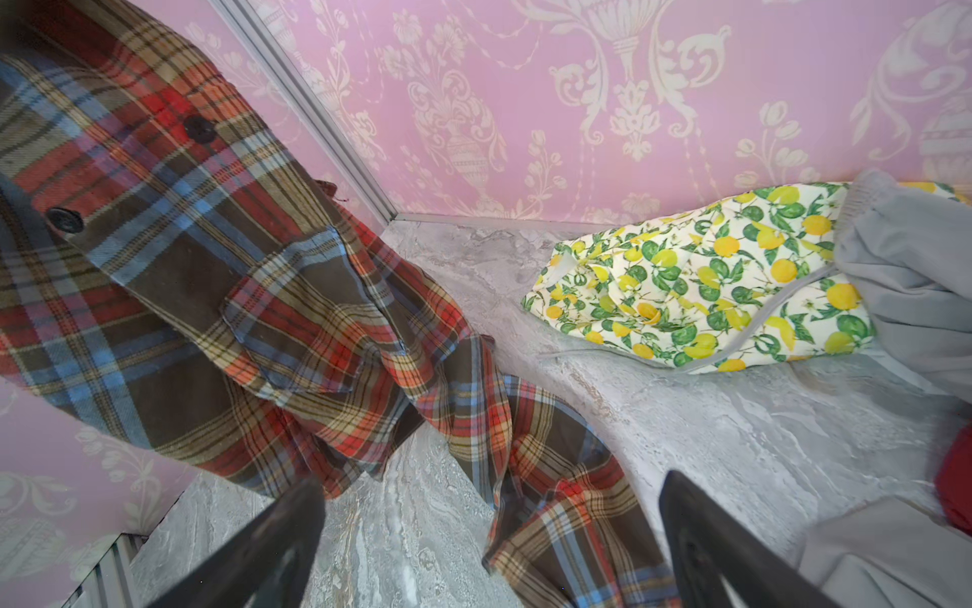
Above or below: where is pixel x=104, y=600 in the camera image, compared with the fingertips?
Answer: below
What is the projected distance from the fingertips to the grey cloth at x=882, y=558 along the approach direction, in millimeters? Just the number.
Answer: 61
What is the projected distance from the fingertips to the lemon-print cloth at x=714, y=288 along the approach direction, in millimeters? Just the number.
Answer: 246
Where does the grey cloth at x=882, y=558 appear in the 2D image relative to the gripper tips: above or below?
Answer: below
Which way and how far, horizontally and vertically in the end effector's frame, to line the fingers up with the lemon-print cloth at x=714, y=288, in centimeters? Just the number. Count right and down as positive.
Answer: [23.1, 6.0]
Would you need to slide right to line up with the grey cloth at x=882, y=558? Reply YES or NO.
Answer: YES
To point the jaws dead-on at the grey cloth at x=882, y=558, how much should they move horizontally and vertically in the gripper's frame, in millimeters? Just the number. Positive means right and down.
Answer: [259, 155]
